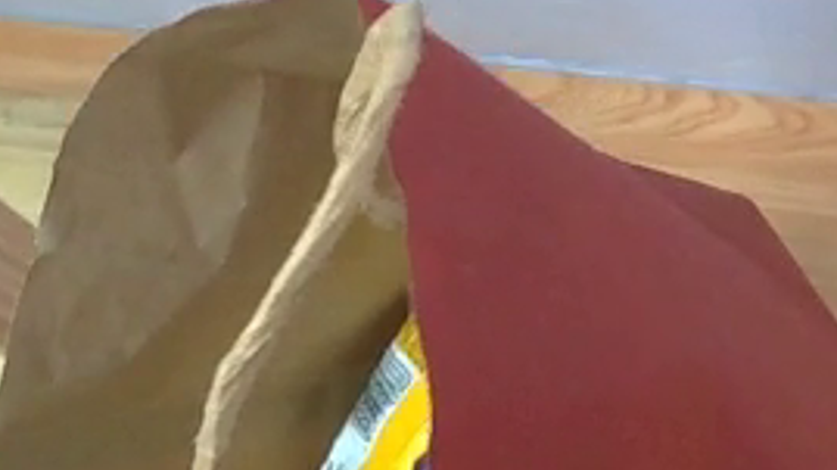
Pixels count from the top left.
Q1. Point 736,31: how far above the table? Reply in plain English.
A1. It's 4.0 centimeters up.

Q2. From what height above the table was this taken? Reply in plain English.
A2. It's 46.8 centimeters up.

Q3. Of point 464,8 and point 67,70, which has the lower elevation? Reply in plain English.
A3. Point 67,70 is lower.

